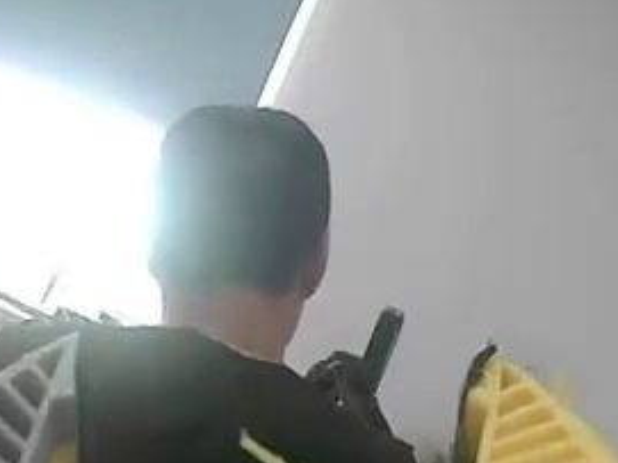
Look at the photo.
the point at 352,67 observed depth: 1.78 m
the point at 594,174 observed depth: 1.70 m
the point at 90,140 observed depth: 1.96 m
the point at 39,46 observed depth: 1.85 m
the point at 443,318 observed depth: 1.69 m
